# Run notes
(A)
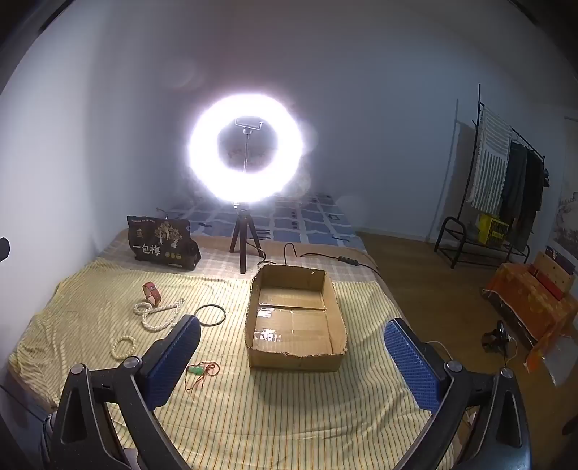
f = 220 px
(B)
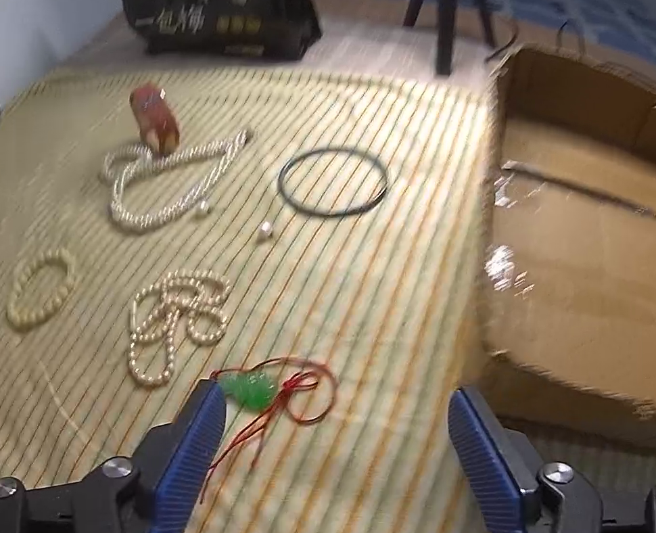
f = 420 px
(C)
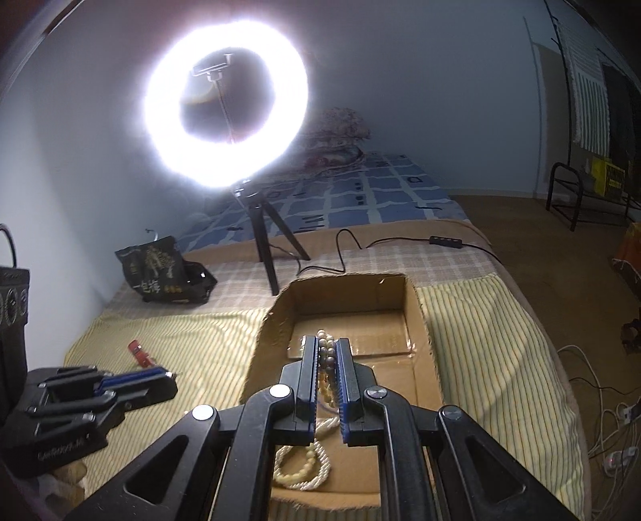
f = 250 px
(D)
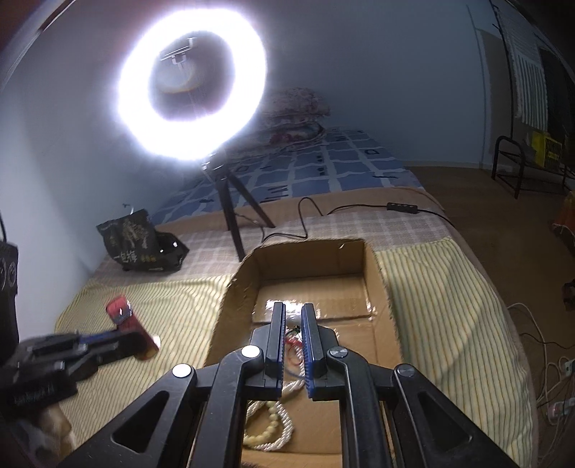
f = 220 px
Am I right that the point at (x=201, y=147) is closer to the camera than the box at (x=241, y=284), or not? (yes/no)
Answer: no
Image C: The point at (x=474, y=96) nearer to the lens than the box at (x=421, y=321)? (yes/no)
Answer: no
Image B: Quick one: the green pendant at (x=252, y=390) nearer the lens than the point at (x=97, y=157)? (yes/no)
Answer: yes
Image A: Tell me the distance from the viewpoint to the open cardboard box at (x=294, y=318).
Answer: The depth is 0.48 meters.
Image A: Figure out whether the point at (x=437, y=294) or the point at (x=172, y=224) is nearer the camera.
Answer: Closer: the point at (x=172, y=224)
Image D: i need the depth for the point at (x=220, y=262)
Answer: It's roughly 0.42 meters from the lens.
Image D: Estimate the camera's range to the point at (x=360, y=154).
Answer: 0.85 meters or so.
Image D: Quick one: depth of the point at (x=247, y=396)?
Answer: 0.07 meters.
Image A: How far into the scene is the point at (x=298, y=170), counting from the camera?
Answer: 1.28 meters.
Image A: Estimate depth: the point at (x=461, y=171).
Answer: It's about 1.69 meters away.
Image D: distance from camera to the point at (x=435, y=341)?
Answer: The depth is 0.20 meters.
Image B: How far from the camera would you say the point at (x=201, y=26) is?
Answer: The depth is 0.39 meters.
